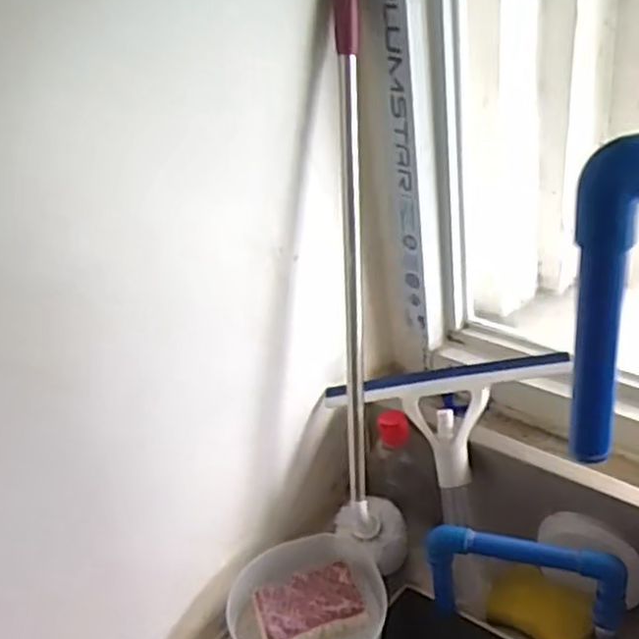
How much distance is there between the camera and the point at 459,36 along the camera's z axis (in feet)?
2.25

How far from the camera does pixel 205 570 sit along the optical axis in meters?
0.69

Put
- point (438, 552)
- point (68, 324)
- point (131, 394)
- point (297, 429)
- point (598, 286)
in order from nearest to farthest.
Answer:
1. point (598, 286)
2. point (68, 324)
3. point (131, 394)
4. point (438, 552)
5. point (297, 429)

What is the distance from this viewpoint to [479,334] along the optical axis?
82.3 centimetres

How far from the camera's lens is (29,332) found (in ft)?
1.74

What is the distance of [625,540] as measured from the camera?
2.086 ft

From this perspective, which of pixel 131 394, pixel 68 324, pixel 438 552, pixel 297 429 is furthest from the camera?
pixel 297 429

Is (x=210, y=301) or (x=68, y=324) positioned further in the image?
(x=210, y=301)

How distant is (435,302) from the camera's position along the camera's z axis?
796 millimetres

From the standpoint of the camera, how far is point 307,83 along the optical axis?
0.67 metres

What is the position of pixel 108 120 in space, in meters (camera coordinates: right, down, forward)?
(-0.137, -0.130, 0.546)

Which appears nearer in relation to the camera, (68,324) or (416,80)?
(68,324)

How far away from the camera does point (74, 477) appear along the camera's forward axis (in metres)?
0.59

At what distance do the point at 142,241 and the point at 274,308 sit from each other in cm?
14.6

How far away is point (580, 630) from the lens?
25.18 inches

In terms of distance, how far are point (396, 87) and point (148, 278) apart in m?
0.28

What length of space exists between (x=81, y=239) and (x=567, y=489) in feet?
1.47

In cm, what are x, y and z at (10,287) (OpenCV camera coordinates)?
(-19.2, -1.8, 51.3)

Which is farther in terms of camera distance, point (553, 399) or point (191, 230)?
point (553, 399)

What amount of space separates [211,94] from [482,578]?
489 mm

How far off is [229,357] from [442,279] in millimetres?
250

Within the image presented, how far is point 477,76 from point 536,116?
111mm

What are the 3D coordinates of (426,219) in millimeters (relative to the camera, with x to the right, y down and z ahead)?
(108, -98, 752)
